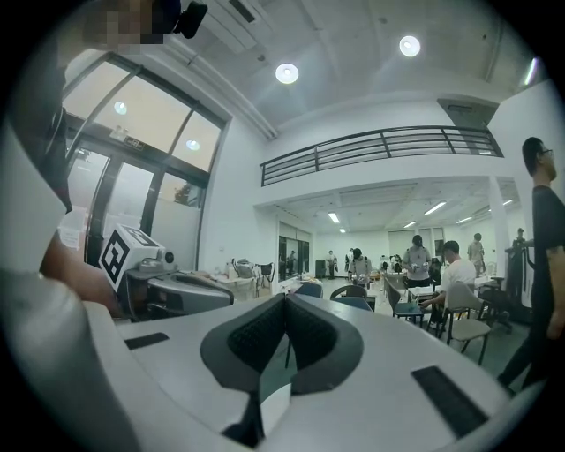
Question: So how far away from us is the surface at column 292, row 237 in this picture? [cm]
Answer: 607.4 centimeters

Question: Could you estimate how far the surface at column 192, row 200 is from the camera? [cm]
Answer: 256.0 centimeters

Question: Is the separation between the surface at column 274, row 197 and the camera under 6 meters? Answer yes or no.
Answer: yes

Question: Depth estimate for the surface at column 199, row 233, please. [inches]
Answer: 101.7 inches

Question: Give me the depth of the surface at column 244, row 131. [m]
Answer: 3.437 meters

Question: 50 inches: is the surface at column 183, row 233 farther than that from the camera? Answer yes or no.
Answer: yes

